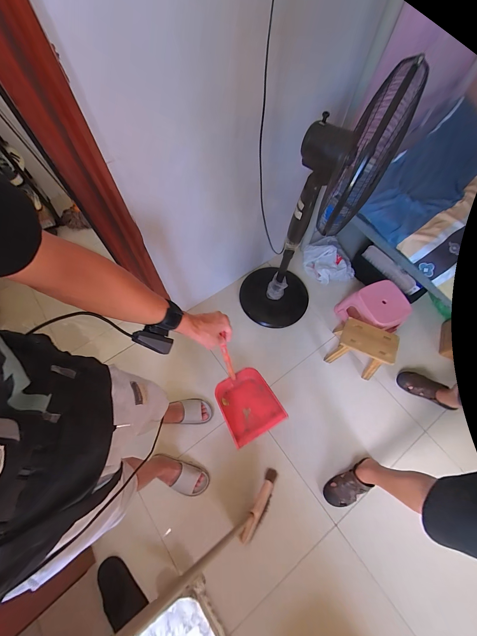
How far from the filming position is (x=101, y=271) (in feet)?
1.143

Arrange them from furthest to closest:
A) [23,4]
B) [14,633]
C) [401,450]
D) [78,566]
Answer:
[401,450], [78,566], [14,633], [23,4]

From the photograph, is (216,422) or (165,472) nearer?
(165,472)

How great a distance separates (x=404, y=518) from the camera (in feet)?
4.030

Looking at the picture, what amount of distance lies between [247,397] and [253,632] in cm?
85.1

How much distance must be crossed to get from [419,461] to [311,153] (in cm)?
146.2

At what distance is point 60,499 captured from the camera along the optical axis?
32.4 centimetres

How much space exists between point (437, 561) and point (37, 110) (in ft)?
6.465

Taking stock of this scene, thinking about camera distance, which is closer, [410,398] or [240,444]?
[240,444]

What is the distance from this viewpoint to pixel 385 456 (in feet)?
3.850

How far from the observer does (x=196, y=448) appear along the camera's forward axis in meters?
1.350

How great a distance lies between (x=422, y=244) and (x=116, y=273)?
3.941 feet

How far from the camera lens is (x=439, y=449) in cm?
124.5

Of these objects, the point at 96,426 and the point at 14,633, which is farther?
the point at 14,633

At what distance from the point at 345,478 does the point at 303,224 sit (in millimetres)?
1070

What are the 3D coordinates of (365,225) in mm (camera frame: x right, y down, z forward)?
(588, -428, 1205)

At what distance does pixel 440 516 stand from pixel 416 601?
77.7 cm

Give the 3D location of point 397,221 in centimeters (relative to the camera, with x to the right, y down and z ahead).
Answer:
(68.0, -41.1, 111.1)

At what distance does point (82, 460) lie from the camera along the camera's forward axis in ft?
1.148

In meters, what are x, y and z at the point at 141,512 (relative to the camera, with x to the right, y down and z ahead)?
(-0.415, 0.832, 1.109)

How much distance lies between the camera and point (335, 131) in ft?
2.362

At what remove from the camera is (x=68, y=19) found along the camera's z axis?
1.582 ft

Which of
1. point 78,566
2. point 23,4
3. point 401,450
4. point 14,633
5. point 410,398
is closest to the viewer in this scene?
point 23,4
